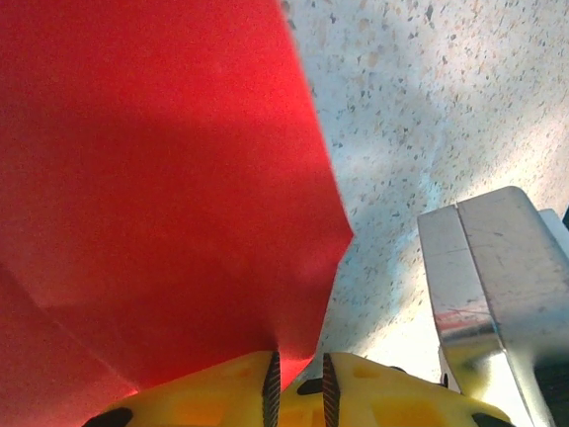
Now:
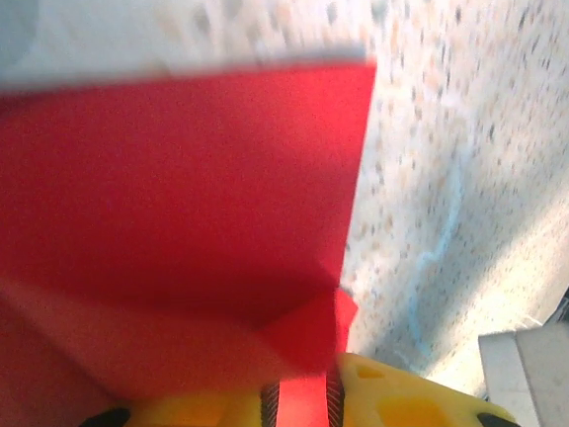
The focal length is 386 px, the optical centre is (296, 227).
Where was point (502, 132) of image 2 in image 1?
[443, 21]
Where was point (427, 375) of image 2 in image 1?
[390, 320]
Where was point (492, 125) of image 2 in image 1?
[429, 4]
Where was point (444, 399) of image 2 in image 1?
on the gripper
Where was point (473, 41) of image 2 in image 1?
out of view
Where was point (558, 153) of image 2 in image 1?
[515, 78]
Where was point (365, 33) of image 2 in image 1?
out of view
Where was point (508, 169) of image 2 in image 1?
[457, 75]
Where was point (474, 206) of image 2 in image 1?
[421, 109]
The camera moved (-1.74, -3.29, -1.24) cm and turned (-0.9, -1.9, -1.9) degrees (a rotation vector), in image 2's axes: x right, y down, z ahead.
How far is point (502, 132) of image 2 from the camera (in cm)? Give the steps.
In image 1: (443, 21)
Lens distortion: small
Without the rotation = (443, 21) rotated by (0.9, 1.9, 1.9) degrees = (466, 16)
Parallax in y = 16 - 132 = -116 px
Pixels from centre = 16 - 227 = -211 px
Depth = (focal length · move down - pixels from centre · move ahead) / parallax = (386 · (-3.29) - (-211) · (-1.24)) / (-116) = (-1269.94 - 261.64) / (-116) = -1531.58 / (-116) = 13.2 cm
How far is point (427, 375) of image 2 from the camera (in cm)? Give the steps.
In image 1: (390, 320)
Lens distortion: small
Without the rotation = (390, 320) rotated by (0.9, 1.9, 1.9) degrees = (400, 318)
Parallax in y = 318 - 375 = -57 px
Pixels from centre = 318 - 227 = 91 px
Depth = (focal length · move down - pixels from centre · move ahead) / parallax = (386 · (-3.29) - 91 · (-1.24)) / (-57) = (-1269.94 - (-112.84)) / (-57) = -1157.1 / (-57) = 20.3 cm
